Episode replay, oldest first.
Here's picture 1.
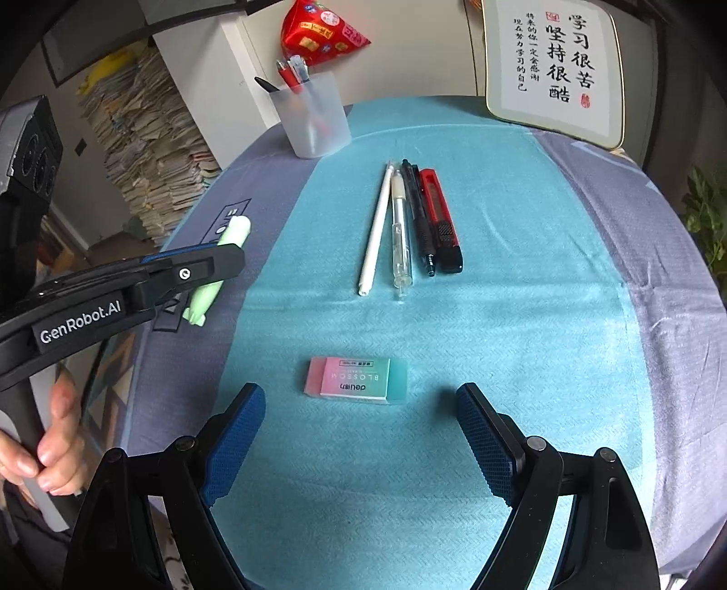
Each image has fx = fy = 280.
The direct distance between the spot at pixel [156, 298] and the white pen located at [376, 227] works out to 14.3 cm.
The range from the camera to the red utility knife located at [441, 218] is 17.4 cm.
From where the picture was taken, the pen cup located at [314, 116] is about 24.4 cm away.
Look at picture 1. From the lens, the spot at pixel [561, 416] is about 9.8 cm away.
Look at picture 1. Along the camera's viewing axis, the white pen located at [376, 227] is 18.6 cm out.
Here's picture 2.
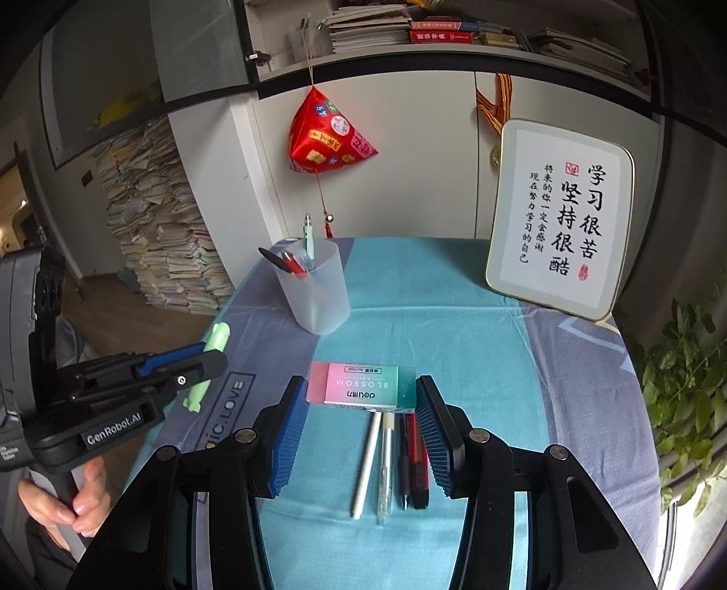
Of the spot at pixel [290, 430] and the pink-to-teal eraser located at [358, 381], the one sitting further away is the pink-to-teal eraser located at [358, 381].
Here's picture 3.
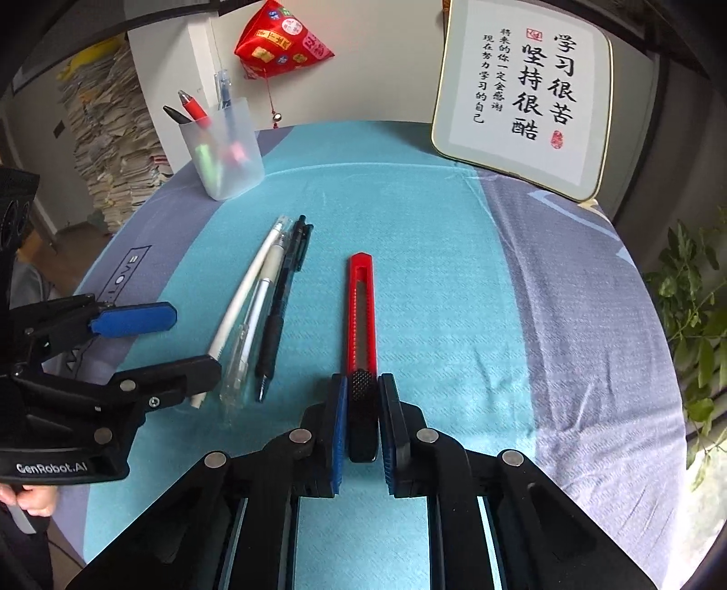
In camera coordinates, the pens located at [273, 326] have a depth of 14.5 cm.
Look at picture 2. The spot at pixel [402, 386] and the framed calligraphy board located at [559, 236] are 30.8 cm apart.
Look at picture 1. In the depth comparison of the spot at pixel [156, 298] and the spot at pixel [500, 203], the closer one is the spot at pixel [156, 298].
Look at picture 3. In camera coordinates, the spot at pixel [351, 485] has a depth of 10.2 cm.
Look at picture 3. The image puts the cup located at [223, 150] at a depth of 21.0 cm.
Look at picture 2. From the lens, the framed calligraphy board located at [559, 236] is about 27.9 cm away.
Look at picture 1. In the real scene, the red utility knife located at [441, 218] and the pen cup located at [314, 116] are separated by 19.2 cm, point to point.
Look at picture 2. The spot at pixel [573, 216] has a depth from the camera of 26.1 cm.
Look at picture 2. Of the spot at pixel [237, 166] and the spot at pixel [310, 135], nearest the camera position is the spot at pixel [310, 135].
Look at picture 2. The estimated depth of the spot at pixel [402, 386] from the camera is 11.7 cm.
